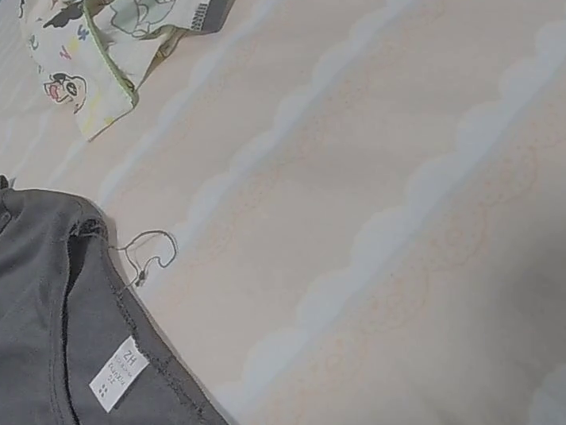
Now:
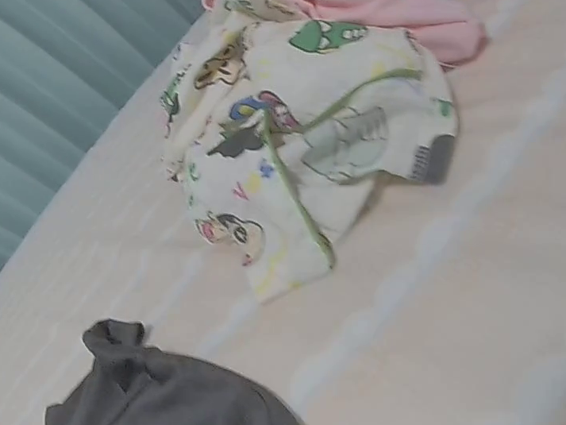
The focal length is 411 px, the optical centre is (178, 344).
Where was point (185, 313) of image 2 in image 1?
[37, 162]
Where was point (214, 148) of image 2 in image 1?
[49, 21]
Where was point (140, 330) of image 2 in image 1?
[4, 181]
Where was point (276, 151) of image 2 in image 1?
[91, 18]
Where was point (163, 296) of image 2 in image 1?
[23, 154]
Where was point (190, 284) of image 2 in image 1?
[42, 138]
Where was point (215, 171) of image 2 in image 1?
[48, 39]
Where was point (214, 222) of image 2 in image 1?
[55, 83]
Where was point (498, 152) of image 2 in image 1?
[261, 3]
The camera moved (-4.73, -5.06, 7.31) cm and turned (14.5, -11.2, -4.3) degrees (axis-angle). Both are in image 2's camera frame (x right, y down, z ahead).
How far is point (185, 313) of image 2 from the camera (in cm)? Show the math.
In image 1: (37, 162)
Lens distortion: too large to triangulate
Depth by eye ≈ 28.8 cm
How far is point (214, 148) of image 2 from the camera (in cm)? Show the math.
In image 1: (49, 21)
Lens distortion: too large to triangulate
Depth by eye ≈ 24.4 cm
